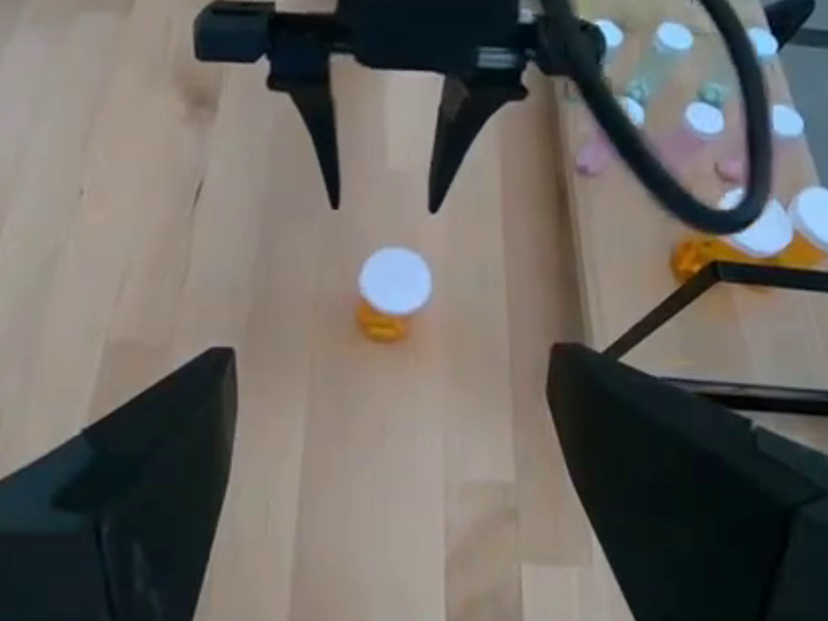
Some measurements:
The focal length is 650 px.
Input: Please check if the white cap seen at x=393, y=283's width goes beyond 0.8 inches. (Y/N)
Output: Y
